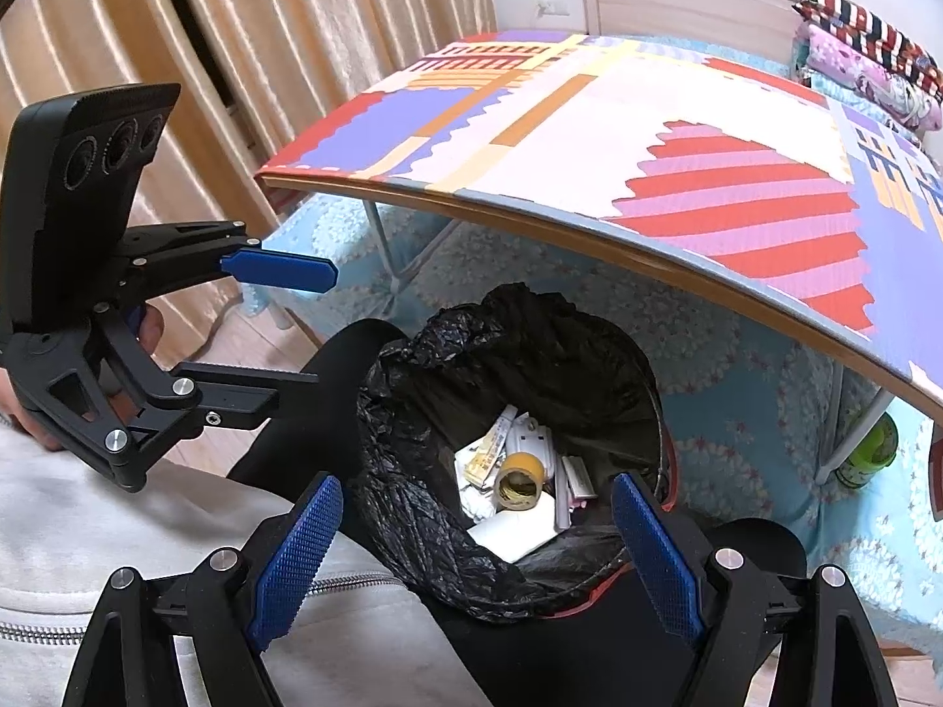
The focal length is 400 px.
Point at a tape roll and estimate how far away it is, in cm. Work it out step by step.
Position in the image: (519, 481)
Edges: (515, 510), (522, 452)
Size in pixels = √((522 − 515)² + (510 − 452)²) = 58 px
True size ≈ 5.0 cm
Distance from the camera = focal length × true size / size in pixels = 400 × 5.0 / 58 = 34.5 cm
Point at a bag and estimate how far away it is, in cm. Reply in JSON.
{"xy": [436, 390], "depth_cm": 30.9}
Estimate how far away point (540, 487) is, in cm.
32.0
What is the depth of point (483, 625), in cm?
20.8
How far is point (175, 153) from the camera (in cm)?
70.5
